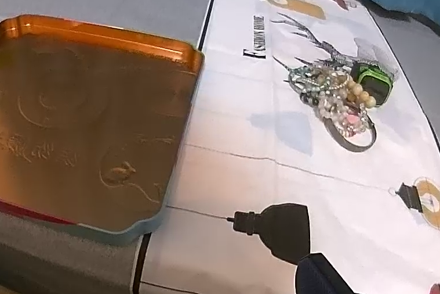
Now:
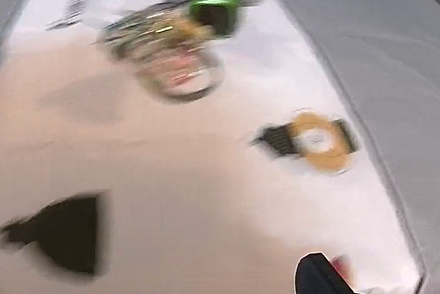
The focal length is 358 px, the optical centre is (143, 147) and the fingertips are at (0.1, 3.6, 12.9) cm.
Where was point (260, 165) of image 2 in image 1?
[397, 212]
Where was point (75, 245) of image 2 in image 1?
[288, 242]
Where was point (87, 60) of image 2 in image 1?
[281, 95]
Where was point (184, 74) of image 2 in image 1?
[352, 129]
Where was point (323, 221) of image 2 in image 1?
[430, 259]
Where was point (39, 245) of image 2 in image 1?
[260, 238]
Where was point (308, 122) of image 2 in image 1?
[426, 188]
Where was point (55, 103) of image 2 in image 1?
[262, 125]
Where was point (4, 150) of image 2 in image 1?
[227, 153]
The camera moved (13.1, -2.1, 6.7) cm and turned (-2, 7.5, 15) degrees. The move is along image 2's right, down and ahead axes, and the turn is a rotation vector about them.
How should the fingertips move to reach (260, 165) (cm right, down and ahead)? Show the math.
Same point in image 1: (397, 212)
Lens distortion: too large to triangulate
Estimated depth: about 23.7 cm
Right of the camera: about 8.0 cm
Down from the camera: about 1.3 cm
From the fingertips = (right, down, depth) - fingertips = (8.0, 1.3, 23.7) - (0.1, 3.6, 12.9) = (7.9, -2.3, 10.8) cm
Between the fingers? no
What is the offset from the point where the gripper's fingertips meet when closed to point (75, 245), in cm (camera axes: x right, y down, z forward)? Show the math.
Same point in image 1: (288, 242)
Lens distortion: too large to triangulate
Estimated depth: about 19.9 cm
Right of the camera: about -4.0 cm
Down from the camera: about 5.7 cm
From the fingertips = (right, down, depth) - fingertips = (-4.0, 5.7, 19.9) - (0.1, 3.6, 12.9) = (-4.1, 2.1, 7.0) cm
Between the fingers? no
